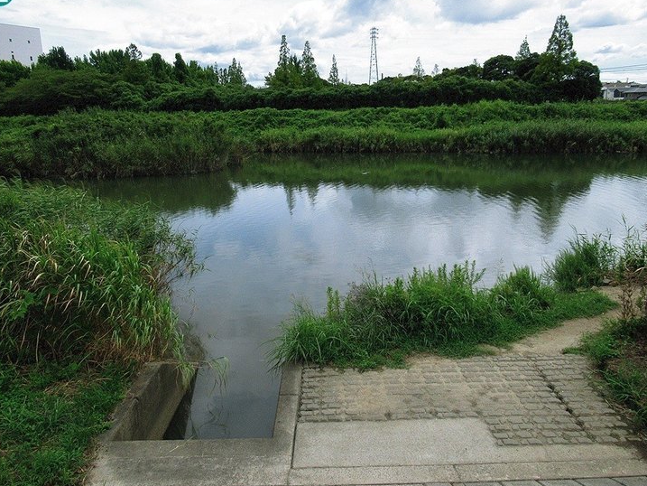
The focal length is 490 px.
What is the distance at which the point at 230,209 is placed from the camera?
12914 mm

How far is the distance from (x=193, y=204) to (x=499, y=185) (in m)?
9.19

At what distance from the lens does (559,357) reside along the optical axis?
4.30 meters

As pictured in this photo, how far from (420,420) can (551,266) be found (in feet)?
15.8

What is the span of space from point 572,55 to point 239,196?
1117 inches

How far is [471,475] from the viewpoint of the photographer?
289 cm

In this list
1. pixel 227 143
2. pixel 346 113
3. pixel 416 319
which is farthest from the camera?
pixel 346 113

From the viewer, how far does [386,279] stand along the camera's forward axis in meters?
7.07

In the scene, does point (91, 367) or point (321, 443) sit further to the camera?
point (91, 367)

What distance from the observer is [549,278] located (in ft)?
22.4

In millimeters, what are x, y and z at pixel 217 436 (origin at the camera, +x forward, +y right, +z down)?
(4205, -910, 1656)

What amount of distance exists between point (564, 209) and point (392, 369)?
30.9 ft

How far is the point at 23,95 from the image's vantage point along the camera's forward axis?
108 ft

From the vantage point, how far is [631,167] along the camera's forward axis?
17.8m

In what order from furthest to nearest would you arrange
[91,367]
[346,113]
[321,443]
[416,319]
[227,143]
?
[346,113]
[227,143]
[416,319]
[91,367]
[321,443]

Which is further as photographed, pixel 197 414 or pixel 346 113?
pixel 346 113

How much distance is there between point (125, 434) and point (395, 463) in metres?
1.91

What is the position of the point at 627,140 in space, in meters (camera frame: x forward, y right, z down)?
(21.11, 13.42, -4.52)

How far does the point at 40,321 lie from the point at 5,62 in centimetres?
4343

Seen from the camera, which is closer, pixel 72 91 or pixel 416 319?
pixel 416 319

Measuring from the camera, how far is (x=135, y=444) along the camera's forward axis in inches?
130

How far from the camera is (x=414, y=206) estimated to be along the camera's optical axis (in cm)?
1261

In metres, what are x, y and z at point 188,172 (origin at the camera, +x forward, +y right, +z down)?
(17.42, -4.83, -2.54)
